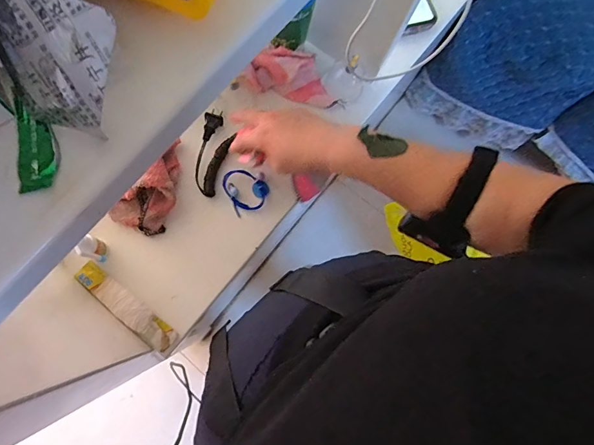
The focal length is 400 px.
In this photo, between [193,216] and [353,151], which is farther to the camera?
[193,216]

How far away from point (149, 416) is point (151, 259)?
3.123 feet

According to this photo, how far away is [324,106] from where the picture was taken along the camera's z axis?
1.922 ft

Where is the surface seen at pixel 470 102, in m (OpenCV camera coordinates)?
(0.540, -0.388, 1.385)

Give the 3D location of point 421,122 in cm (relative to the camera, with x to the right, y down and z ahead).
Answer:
(45.0, -37.7, 159.7)

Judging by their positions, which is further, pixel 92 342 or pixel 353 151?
pixel 92 342

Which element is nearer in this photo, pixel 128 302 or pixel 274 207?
pixel 128 302

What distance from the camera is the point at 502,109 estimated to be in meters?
1.351

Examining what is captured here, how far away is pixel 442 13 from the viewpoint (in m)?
1.064

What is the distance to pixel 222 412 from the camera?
1.079 ft

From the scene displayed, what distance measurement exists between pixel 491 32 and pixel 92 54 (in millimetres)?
1258

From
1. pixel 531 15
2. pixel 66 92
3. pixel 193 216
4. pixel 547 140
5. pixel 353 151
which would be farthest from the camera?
pixel 547 140

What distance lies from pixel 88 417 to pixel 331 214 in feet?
3.299

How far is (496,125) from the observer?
1420 millimetres

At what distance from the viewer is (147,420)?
123.2 centimetres

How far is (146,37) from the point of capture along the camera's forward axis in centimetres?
15.7

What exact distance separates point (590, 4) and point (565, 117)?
295 mm

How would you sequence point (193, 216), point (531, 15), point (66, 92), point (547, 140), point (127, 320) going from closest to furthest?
1. point (66, 92)
2. point (127, 320)
3. point (193, 216)
4. point (531, 15)
5. point (547, 140)

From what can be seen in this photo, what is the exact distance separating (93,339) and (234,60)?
17.85 inches

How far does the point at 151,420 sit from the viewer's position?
1.236 meters

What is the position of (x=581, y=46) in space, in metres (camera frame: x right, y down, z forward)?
(0.705, -0.448, 1.134)

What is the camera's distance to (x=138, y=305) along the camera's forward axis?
1.625ft

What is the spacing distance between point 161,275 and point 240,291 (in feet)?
2.827
